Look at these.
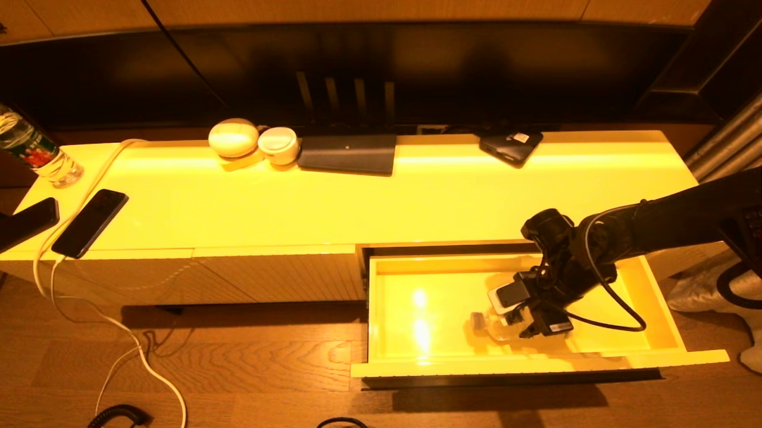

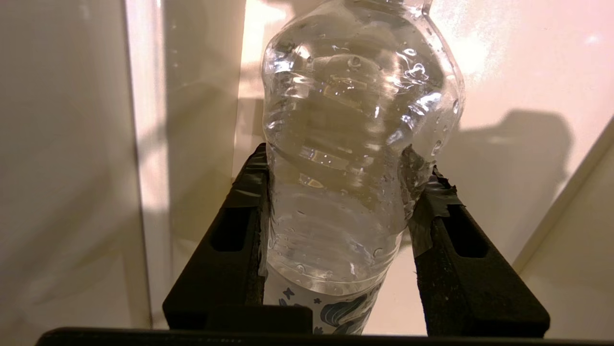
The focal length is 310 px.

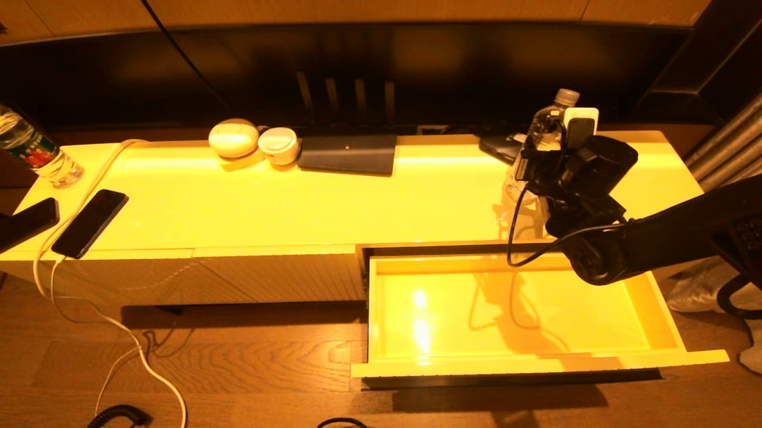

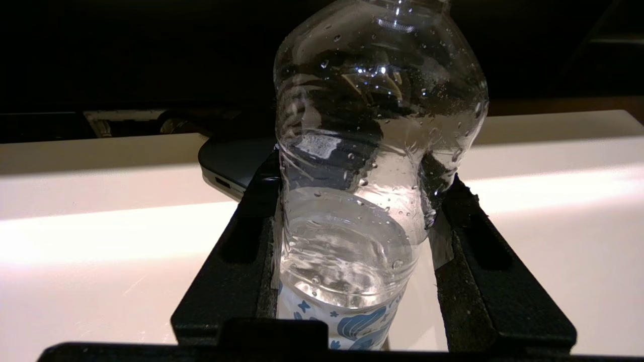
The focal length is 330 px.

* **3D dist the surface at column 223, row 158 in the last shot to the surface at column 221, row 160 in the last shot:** 2 mm
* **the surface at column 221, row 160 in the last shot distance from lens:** 219 mm
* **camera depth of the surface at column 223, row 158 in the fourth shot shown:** 220 mm
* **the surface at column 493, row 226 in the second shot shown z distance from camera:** 187 mm
